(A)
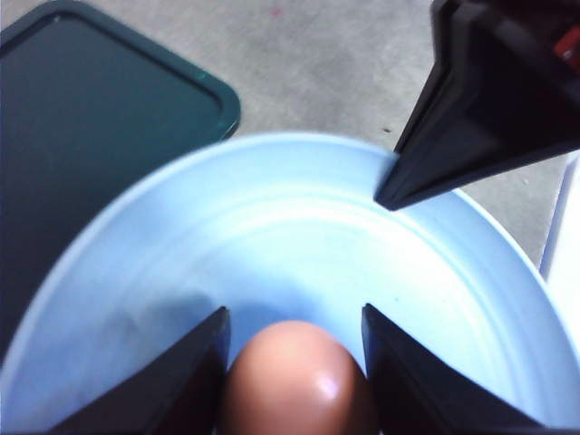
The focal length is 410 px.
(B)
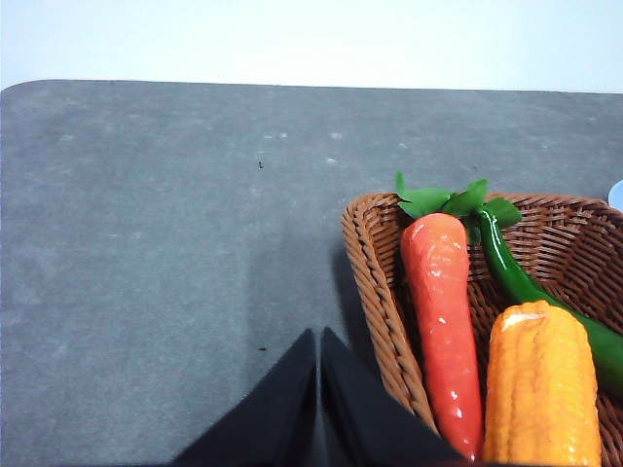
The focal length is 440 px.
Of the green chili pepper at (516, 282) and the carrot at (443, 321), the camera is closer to the carrot.
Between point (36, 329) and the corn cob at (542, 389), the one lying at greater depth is point (36, 329).
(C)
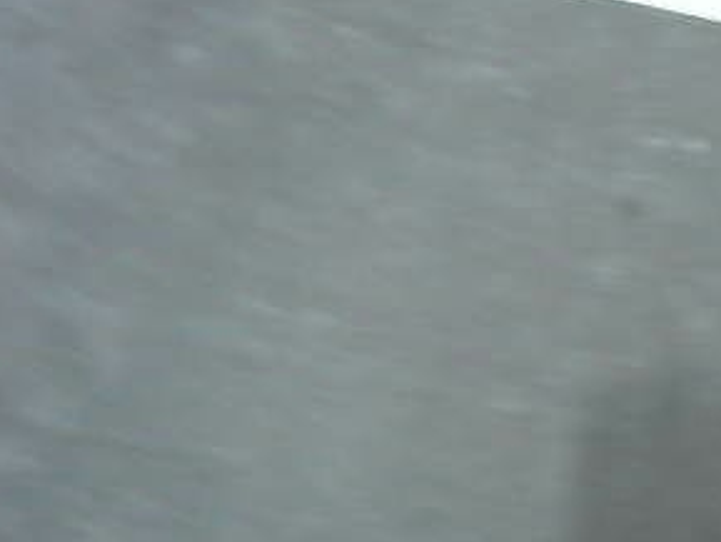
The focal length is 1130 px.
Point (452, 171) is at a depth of 48.2 cm.
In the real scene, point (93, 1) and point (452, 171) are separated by 21.9 cm, point to point.
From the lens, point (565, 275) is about 42.0 cm away.
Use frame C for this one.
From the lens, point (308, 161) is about 47.6 cm away.
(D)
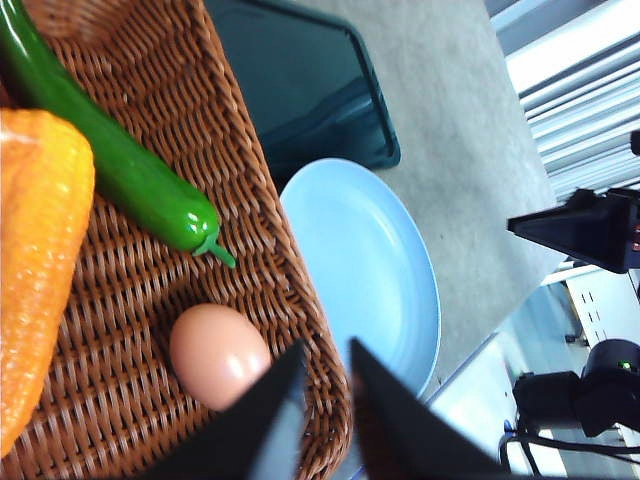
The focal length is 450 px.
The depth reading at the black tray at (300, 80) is 39.9 cm.
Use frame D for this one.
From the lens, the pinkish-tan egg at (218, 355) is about 22.0 cm away.
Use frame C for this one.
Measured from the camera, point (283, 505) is 30.5 cm away.
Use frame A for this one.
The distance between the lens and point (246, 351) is 10.8 cm.
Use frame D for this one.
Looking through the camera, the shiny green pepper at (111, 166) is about 21.9 cm away.
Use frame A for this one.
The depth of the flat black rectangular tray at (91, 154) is 24.9 cm.
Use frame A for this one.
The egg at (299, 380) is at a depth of 9.6 cm.
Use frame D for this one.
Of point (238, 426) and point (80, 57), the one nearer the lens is point (238, 426).
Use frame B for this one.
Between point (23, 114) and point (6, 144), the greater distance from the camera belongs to point (23, 114).
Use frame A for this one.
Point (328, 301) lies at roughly 18.6 cm from the camera.
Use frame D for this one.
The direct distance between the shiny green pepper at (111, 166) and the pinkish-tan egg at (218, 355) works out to 10.4 cm.
